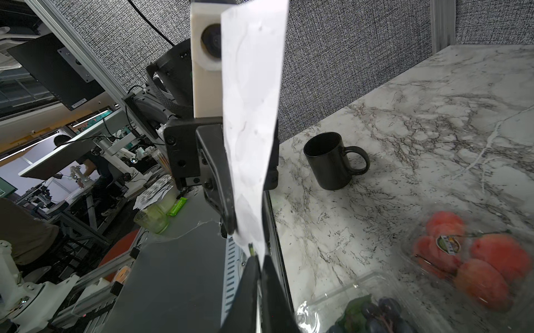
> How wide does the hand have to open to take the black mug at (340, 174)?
Roughly 10.6 cm.
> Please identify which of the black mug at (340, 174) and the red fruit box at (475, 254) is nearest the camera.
The red fruit box.
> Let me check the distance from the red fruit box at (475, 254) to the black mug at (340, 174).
Roughly 22.3 cm.
